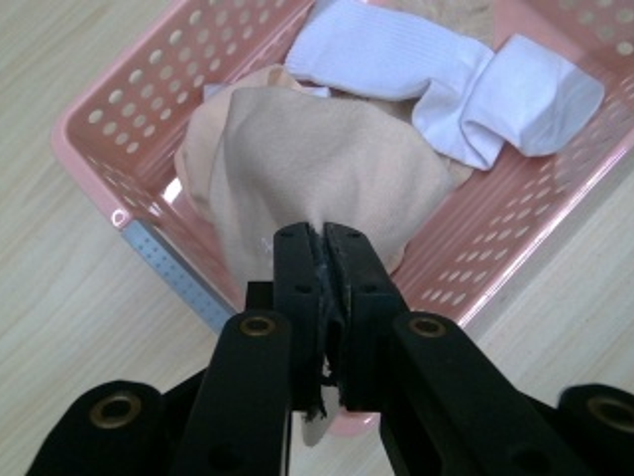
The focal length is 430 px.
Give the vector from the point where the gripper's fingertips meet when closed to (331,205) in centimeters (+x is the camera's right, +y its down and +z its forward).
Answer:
(0.5, -1.8, 2.8)

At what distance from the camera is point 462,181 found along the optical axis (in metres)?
0.283

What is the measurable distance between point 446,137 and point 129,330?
9.30 inches

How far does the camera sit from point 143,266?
279 mm

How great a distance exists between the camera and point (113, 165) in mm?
246

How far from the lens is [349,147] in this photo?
0.512ft

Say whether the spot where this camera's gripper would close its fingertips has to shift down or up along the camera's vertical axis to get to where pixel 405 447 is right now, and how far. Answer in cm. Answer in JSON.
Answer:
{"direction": "down", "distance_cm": 2.7}

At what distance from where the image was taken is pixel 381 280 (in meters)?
0.088

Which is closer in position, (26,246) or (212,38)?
(212,38)

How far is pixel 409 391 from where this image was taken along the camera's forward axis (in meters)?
0.068

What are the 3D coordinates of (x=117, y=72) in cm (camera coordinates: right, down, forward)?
(-10.1, -8.4, 21.0)

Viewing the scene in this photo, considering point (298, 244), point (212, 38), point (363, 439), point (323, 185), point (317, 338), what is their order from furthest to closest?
point (363, 439) → point (212, 38) → point (323, 185) → point (298, 244) → point (317, 338)

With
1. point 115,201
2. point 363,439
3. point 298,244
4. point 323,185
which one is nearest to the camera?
point 298,244

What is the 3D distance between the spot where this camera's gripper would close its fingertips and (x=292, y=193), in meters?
0.037

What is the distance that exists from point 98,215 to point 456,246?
238 millimetres

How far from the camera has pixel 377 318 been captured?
0.083 m

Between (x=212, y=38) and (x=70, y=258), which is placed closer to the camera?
(x=212, y=38)

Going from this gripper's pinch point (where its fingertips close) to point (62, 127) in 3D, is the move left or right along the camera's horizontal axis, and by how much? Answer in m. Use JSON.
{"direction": "left", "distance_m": 0.126}

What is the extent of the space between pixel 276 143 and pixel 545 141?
19.8cm

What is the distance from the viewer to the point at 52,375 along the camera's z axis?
26.9cm

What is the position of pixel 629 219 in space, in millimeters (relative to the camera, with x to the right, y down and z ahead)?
(200, -12, 293)

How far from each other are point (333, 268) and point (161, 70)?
19.1cm

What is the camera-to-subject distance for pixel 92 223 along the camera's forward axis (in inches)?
11.05

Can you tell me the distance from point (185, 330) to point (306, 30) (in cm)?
21.3

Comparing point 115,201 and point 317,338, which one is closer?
point 317,338

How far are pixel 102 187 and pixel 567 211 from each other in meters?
0.218

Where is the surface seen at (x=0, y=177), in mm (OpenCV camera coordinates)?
(-222, -43, 282)
